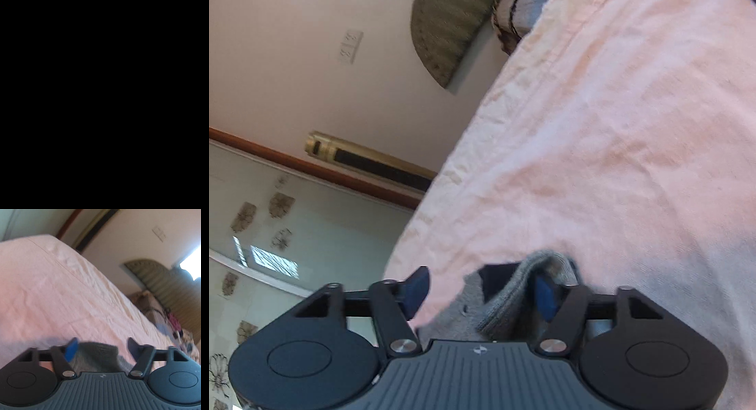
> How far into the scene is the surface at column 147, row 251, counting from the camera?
Approximately 100.8 cm.
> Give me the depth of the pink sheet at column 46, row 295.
It's about 21.0 cm away.
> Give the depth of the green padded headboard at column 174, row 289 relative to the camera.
The depth is 115.4 cm.
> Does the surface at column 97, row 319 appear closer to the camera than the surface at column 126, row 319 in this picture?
yes
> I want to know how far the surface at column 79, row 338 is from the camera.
Depth: 21.0 cm.
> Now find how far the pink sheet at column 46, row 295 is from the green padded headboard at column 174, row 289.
Straight line: 137.3 cm.
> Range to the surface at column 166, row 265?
The camera is 105.3 cm from the surface at column 166, row 265.
